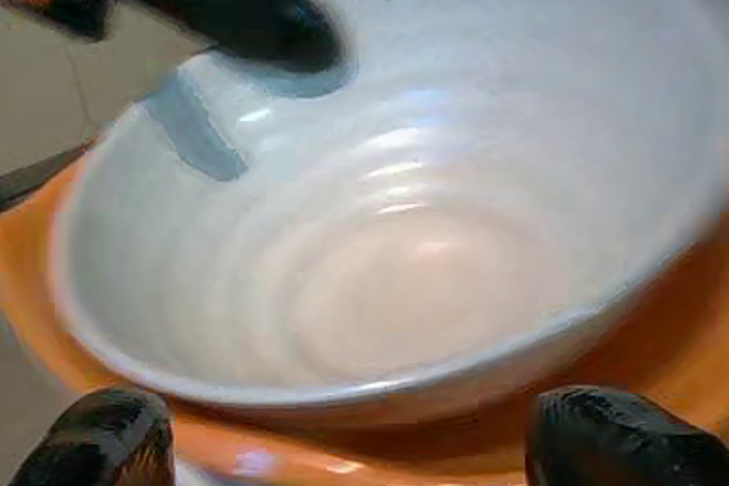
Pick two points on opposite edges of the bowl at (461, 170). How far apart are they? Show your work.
True span ~ 14.8 cm
Opposite edges: (95, 353), (720, 41)
Apparent span = sqrt((720 - 95)**2 + (353 - 41)**2) = 699 px
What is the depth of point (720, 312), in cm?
15.1
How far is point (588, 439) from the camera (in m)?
0.09
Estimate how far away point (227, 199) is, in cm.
23.2
